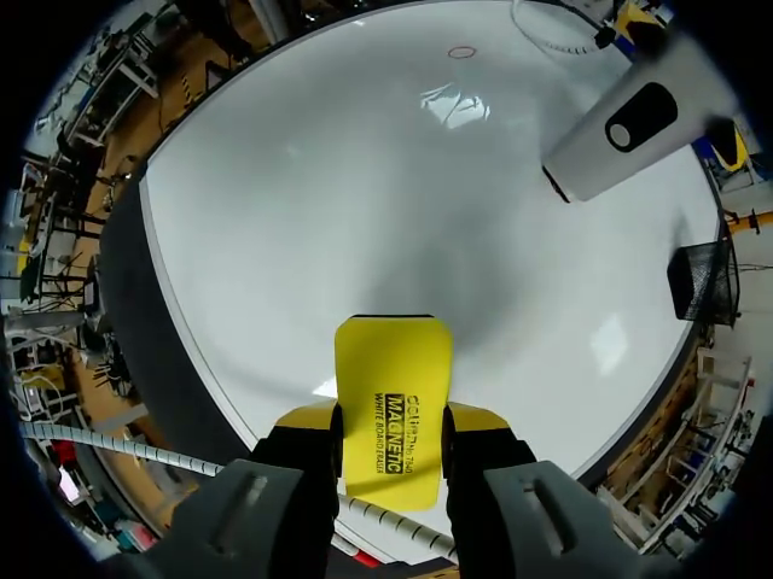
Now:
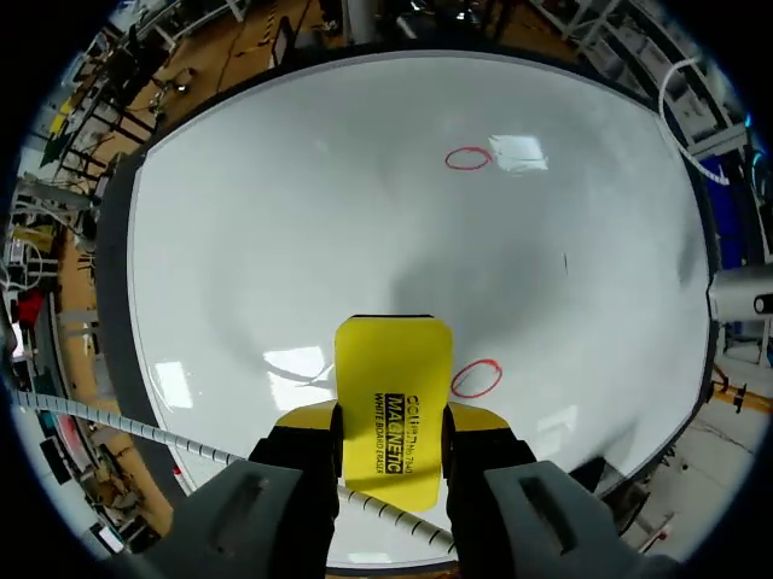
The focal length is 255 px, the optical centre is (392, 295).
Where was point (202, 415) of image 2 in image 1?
[308, 372]
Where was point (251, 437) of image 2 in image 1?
hidden
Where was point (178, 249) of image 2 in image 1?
[225, 194]
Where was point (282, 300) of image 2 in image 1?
[377, 166]
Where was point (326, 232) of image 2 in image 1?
[392, 108]
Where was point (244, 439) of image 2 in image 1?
hidden
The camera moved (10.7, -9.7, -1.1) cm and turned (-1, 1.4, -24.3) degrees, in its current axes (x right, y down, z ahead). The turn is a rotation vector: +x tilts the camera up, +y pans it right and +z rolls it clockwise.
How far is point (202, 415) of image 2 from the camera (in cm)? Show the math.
Same point in image 1: (308, 372)
Lens distortion: too large to triangulate
Depth: about 17.8 cm
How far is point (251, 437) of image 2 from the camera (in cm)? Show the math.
Same point in image 1: hidden, so can't triangulate
Depth: about 17.8 cm
